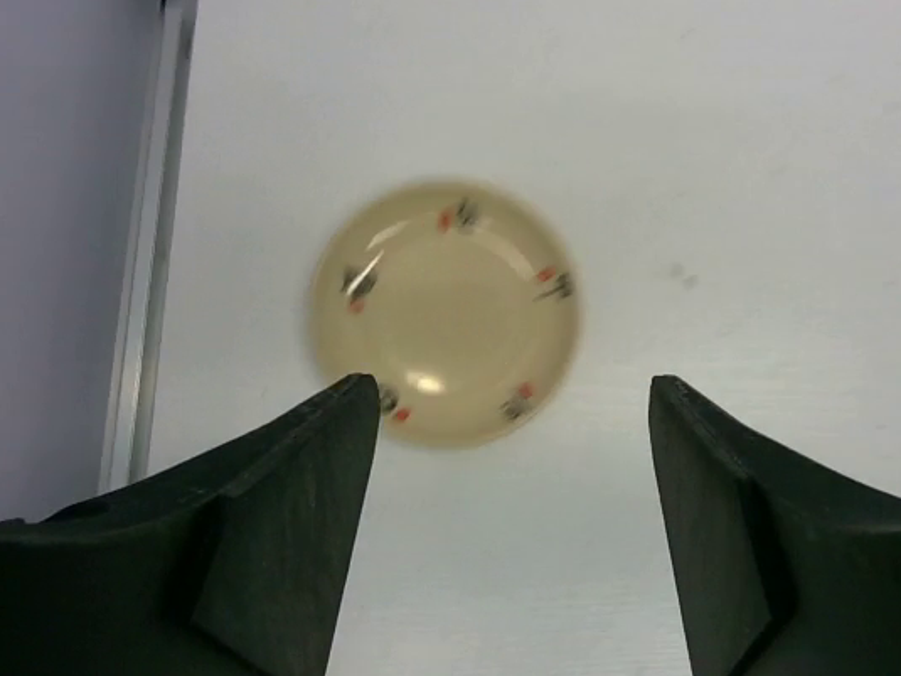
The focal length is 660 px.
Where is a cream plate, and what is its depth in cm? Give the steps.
Pixel: (450, 314)
Edge pixels: (342, 226), (550, 397)
Apparent size = √((550 − 342)² + (397 − 226)²) = 269 px
Actual size ≈ 15.6 cm
Distance from the camera = focal length × actual size ÷ apparent size = 660 × 15.6 ÷ 269 = 38.3 cm
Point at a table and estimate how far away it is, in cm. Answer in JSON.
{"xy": [802, 157], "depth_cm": 42.8}
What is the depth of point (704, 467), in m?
0.10
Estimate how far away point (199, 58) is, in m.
0.40
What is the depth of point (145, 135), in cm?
40.1
